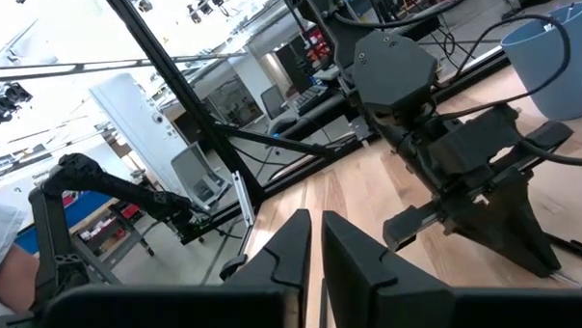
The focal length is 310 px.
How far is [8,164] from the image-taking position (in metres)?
4.04

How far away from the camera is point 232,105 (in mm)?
5329

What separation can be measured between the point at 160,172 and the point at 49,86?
2088 millimetres

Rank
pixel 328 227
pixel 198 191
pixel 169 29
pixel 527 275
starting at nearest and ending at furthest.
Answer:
pixel 328 227
pixel 527 275
pixel 198 191
pixel 169 29

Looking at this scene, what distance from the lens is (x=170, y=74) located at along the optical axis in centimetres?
73.3

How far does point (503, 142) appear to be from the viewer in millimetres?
242

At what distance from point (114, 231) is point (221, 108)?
2.62 m

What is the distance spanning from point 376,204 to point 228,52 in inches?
206.15

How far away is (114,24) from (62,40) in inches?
23.39

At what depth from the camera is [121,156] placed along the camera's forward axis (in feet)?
14.62

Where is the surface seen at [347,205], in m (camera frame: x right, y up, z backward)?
(0.098, -0.072, -0.549)

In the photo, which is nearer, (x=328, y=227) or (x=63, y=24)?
(x=328, y=227)

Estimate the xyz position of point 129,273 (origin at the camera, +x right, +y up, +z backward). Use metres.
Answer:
(-2.120, -1.436, -4.037)

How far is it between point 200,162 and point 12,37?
251.6 centimetres

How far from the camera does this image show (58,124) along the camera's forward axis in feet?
13.75

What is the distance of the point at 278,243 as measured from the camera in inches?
3.05

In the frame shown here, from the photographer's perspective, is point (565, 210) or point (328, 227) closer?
point (328, 227)

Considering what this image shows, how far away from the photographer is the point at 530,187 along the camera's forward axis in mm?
343

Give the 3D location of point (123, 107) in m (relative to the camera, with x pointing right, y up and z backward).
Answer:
(-1.888, 0.636, -3.509)

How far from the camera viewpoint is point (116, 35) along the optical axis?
361.9 centimetres

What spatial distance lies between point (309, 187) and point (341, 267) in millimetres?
654

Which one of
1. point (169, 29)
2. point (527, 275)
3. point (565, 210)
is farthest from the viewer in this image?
point (169, 29)

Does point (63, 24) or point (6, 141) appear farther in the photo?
point (6, 141)
